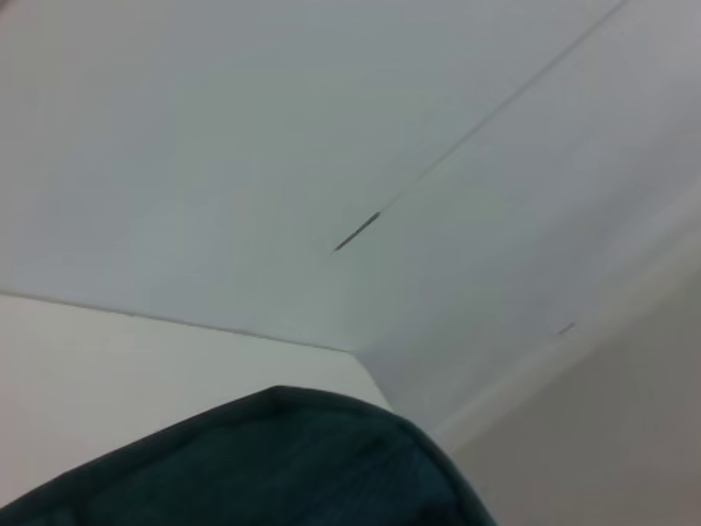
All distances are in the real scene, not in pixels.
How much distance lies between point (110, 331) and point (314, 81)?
206mm

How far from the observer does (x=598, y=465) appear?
5.269 ft

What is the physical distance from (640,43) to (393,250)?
0.243m

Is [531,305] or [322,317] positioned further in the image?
[531,305]

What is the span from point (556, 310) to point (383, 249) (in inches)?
21.89

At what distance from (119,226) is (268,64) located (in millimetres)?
127

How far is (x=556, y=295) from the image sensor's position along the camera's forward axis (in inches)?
46.54

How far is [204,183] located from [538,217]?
45.8cm

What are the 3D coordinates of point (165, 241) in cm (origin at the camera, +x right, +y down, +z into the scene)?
(-11.2, -1.3, 55.7)

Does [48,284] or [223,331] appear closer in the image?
[48,284]

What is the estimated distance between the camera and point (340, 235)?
2.261 ft

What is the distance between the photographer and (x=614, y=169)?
91.1 centimetres

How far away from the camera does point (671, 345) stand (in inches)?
62.73

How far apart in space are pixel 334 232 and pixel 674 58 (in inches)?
12.42

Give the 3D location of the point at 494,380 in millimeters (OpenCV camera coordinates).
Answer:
(213, 174, 1391)

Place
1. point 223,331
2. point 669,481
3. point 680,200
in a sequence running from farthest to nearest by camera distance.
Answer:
1. point 669,481
2. point 680,200
3. point 223,331

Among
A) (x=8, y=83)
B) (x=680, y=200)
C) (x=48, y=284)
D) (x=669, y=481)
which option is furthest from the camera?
(x=669, y=481)

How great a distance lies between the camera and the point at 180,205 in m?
0.532

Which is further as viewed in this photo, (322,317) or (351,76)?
(322,317)

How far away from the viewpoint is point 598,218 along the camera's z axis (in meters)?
1.013

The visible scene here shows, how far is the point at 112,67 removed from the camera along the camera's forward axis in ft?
1.343

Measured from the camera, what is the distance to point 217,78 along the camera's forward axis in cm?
45.7

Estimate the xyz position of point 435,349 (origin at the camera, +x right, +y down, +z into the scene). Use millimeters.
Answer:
(98, 102, 1090)
